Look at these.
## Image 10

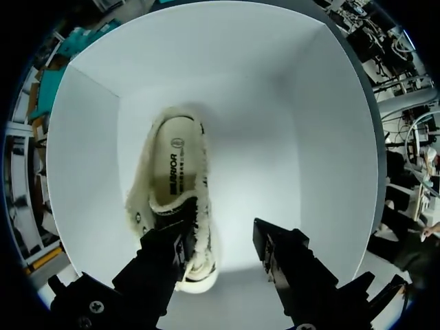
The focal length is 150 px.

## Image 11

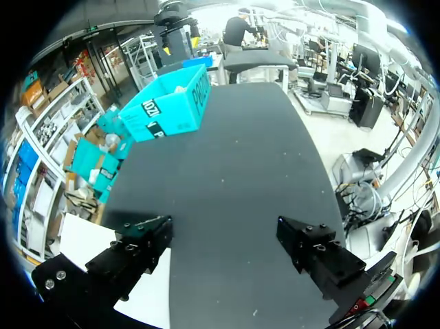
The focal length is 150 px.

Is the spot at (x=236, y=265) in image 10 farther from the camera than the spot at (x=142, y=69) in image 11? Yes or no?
No
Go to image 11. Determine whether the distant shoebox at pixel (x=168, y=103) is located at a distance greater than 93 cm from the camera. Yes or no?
No
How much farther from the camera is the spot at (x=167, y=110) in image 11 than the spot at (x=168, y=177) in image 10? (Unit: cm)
24.5 cm
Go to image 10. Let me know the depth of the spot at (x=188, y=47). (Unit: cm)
Roughly 12.1 cm
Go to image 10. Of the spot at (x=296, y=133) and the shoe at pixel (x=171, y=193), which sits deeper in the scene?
The spot at (x=296, y=133)
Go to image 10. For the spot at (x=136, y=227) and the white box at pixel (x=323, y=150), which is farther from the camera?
The white box at pixel (x=323, y=150)
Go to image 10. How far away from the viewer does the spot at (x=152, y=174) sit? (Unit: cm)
Roughly 16.3 cm
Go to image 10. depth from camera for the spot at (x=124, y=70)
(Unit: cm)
Roughly 12.6 cm
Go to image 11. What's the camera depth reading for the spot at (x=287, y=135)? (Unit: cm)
Roughly 41.3 cm
